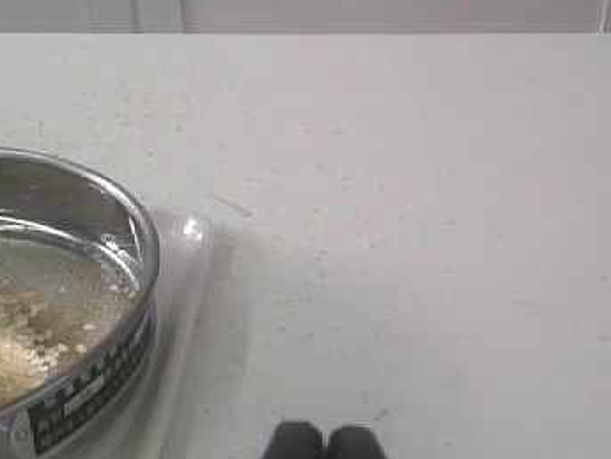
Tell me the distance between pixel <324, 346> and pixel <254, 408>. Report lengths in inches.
Just about 2.0 inches.

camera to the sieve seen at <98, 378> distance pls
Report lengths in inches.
Close to 13.4 inches.

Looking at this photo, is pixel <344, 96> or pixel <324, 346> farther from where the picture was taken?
Pixel <344, 96> is the farther one.

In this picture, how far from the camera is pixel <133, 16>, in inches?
It's 37.1 inches away.

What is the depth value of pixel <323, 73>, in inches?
It's about 26.5 inches away.

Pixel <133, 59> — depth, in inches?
Estimated at 28.1 inches.

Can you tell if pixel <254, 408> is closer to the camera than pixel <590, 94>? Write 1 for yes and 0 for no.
1

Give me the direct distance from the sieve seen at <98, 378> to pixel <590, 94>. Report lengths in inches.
Roughly 16.7 inches.

